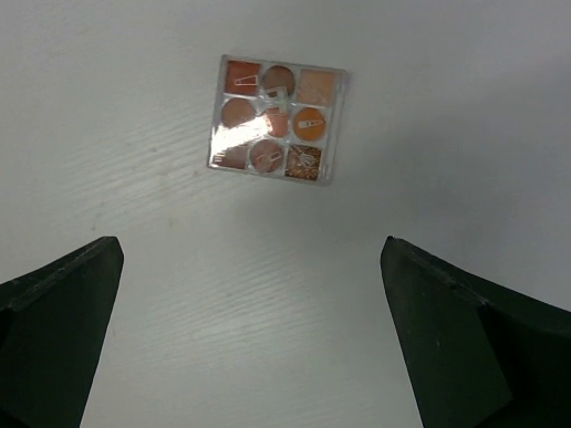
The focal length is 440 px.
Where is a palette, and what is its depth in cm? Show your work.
Position in the image: (278, 110)
Edge pixels: (215, 110), (336, 128)
Apparent size = √((336 − 215)² + (128 − 110)²) = 122 px
Actual size ≈ 7.0 cm
Distance = focal length × actual size / apparent size = 440 × 7.0 / 122 = 25.2 cm
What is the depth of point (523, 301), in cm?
8.8
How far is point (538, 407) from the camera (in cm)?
6.7
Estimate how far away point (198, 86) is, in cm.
25.4
